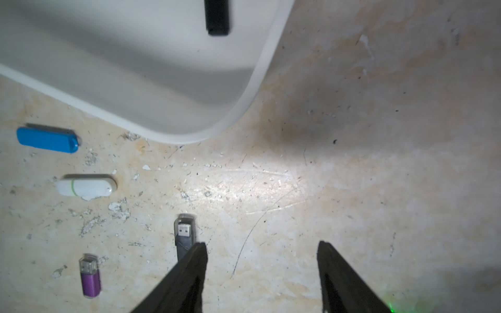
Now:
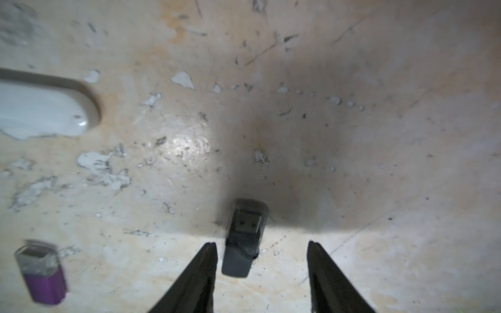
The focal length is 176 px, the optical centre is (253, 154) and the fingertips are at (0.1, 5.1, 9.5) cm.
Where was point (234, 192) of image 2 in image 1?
[177, 214]
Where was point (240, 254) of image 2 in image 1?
[183, 251]
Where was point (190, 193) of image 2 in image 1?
[156, 218]
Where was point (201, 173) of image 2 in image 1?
[160, 206]
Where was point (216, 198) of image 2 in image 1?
[169, 219]
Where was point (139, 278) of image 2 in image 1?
[138, 276]
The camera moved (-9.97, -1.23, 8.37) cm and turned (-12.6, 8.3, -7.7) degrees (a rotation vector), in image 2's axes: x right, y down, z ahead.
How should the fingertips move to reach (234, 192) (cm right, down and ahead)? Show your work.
Match in image 1: (177, 214)
Lens distortion: small
With the camera's turn undone = (177, 214) rotated by (12.6, -8.3, 7.7) degrees = (144, 164)
Parallax in x = 144 - 234 = -90 px
Pixels from centre = 144 - 253 = -109 px
Depth = (focal length · move right - pixels from centre · move ahead) / parallax = (176 · (-9.97) - (-109) · 8.37) / (-90) = (-1754.72 - (-912.33)) / (-90) = -842.39 / (-90) = 9.4 cm
Right of the camera = (x - centre x) · depth / focal length = (234 - 253) · 9.4 / 176 = -1.0 cm
Down from the camera = (y - centre y) · depth / focal length = (192 - 154) · 9.4 / 176 = 2.0 cm
From the fingertips = (right, down, depth) - fingertips = (-1.0, 2.0, 9.4) - (0.1, 5.1, 9.5) = (-1.1, -3.1, -0.1) cm
Between the fingers? no
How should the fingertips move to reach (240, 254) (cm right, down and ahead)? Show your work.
Match in image 1: (183, 251)
Lens distortion: small
With the camera's turn undone = (183, 251) rotated by (12.6, -8.3, 7.7) degrees = (149, 199)
Parallax in x = 149 - 240 = -91 px
Pixels from centre = 149 - 253 = -104 px
Depth = (focal length · move right - pixels from centre · move ahead) / parallax = (176 · (-9.97) - (-104) · 8.37) / (-91) = (-1754.72 - (-870.48)) / (-91) = -884.24 / (-91) = 9.7 cm
Right of the camera ≈ -0.7 cm
Down from the camera ≈ 5.2 cm
From the fingertips = (right, down, depth) - fingertips = (-0.7, 5.2, 9.7) - (0.1, 5.1, 9.5) = (-0.8, 0.1, 0.2) cm
Between the fingers? yes
